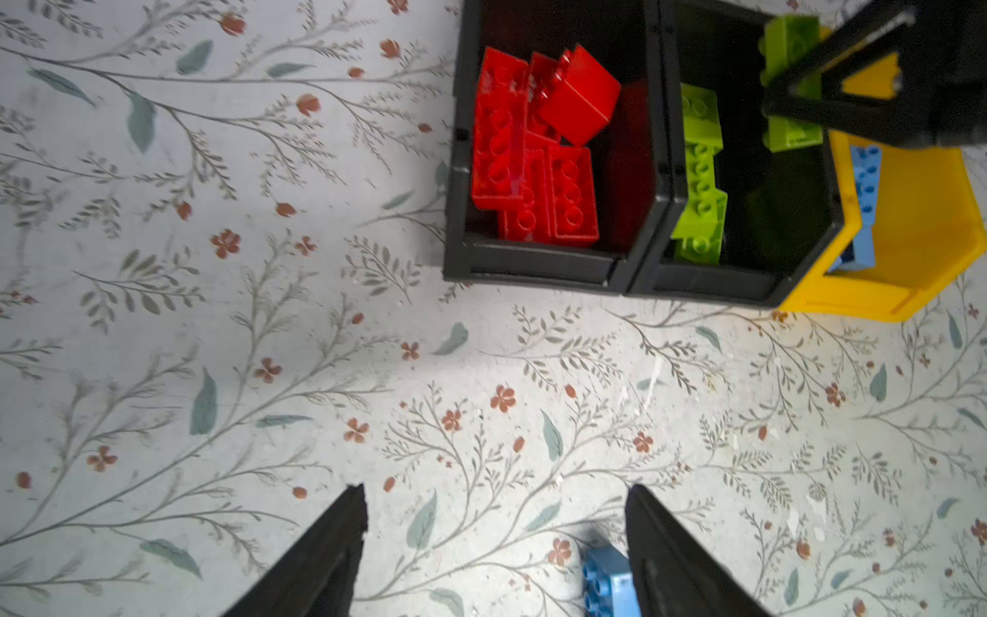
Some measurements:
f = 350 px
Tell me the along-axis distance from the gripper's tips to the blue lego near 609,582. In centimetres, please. The blue lego near 609,582: 4.5 centimetres.
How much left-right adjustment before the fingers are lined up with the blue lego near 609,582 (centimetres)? For the blue lego near 609,582: 6.5 centimetres to the right.
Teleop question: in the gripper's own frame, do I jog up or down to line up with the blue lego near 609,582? In the gripper's frame, pointing straight at the blue lego near 609,582 requires the gripper to move down.
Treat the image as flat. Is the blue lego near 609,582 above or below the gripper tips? The blue lego near 609,582 appears below the gripper tips in the image.
